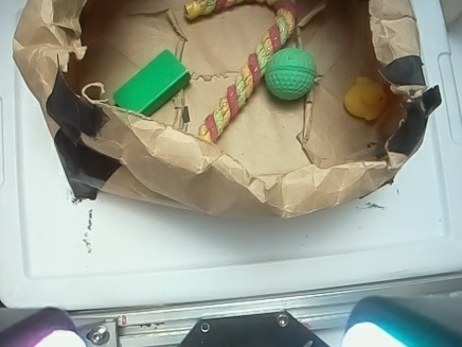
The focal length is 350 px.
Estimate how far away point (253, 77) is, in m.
0.290
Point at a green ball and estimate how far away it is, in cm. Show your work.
Pixel: (291, 68)
Edge pixels: (290, 48), (290, 100)
Size in the image = 100 - 48 = 52 px
Actual size ≈ 4.0 cm
Depth = focal length * actual size / size in the image = 350 * 4.0 / 52 = 26.9 cm
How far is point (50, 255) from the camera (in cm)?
30.1
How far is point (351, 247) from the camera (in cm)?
29.5
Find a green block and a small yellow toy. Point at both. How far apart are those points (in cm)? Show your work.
Green block: pixel (153, 86), depth ≈ 28.9 cm
Small yellow toy: pixel (365, 102), depth ≈ 28.1 cm
Gap across the image ≈ 17.5 cm
Depth gap = 28.9 - 28.1 = 0.8 cm
Straight-line distance = sqrt(gap across the image^2 + depth gap^2) = sqrt(17.5^2 + 0.8^2) = 17.5 cm
